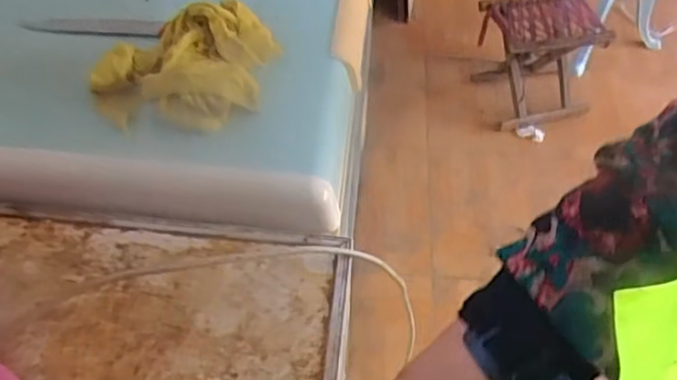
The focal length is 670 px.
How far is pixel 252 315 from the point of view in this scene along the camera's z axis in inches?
20.78

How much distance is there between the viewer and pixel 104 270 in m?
0.551

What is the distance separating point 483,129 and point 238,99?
4.757 feet

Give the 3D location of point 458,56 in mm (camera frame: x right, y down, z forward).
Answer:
(396, -437, 2190)

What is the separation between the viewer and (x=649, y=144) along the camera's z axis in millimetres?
304

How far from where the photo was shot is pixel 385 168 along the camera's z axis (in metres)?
1.749

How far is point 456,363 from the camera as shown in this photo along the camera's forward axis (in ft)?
1.000

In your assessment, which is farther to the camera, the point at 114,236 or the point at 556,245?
the point at 114,236

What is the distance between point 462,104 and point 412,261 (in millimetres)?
650

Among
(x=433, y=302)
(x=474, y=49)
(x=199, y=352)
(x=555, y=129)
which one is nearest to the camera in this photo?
(x=199, y=352)

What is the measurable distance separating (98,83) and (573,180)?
1.558 meters

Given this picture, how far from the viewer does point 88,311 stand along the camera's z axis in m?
0.525

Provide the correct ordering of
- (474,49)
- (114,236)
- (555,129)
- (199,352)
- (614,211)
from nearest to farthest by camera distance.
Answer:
(614,211) < (199,352) < (114,236) < (555,129) < (474,49)

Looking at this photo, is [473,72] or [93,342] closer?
[93,342]

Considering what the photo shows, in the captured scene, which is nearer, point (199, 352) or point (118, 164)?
point (199, 352)

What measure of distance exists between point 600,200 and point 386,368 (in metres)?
1.185

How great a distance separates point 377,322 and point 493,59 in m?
1.147

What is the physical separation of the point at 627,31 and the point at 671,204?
2676 mm

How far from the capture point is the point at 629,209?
0.966 ft

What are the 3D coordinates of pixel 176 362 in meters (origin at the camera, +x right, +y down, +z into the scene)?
(-0.117, 0.126, 0.499)

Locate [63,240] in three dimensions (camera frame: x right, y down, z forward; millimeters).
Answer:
(-223, 42, 572)

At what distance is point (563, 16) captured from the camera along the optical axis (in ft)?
6.297

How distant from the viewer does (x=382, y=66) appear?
77.55 inches
